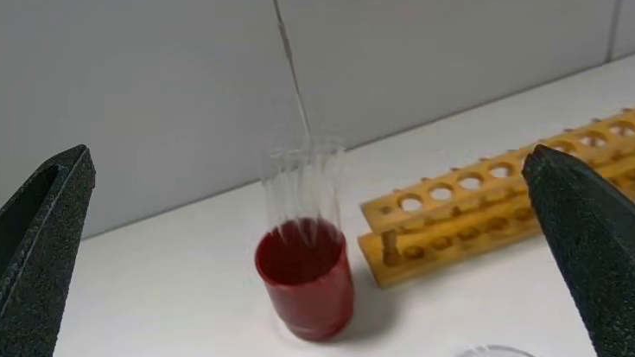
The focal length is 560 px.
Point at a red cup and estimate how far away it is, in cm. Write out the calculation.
Position in the image: (307, 245)
Endpoints: (295, 221), (315, 340)
Size in the image = sqrt((315 - 295)^2 + (340 - 221)^2) = 121 px
Real size: about 11.3 cm
Depth = focal length * real size / size in the image = 560 * 11.3 / 121 = 52.3 cm
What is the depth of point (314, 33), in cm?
60.4
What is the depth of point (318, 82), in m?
0.643
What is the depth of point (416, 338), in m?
0.497
